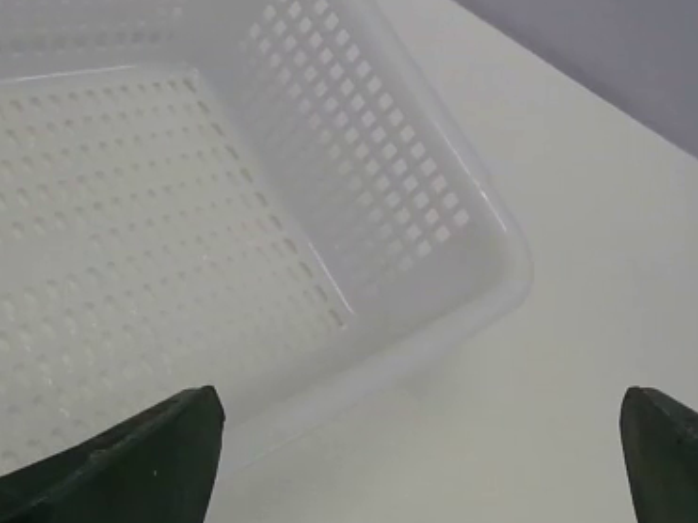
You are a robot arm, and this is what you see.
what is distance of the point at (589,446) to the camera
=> 43.5 cm from the camera.
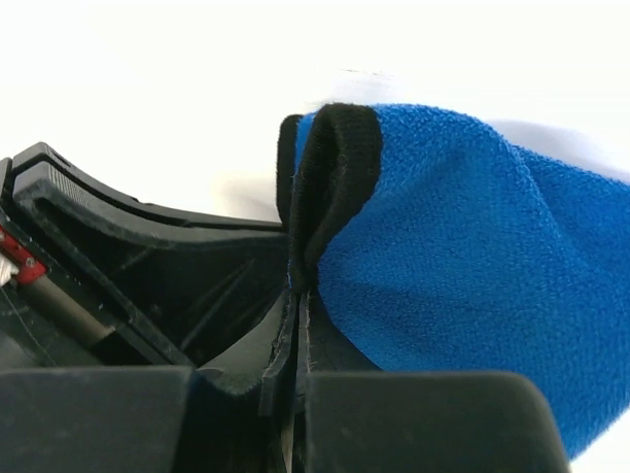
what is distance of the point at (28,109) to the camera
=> 34.6 cm from the camera.
